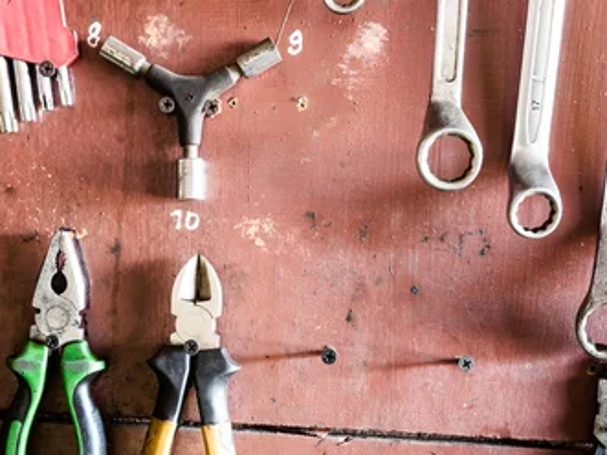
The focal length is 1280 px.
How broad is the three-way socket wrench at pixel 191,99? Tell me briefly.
It's about 9.4 centimeters across.

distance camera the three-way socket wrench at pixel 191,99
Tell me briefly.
68.5 centimeters, roughly.

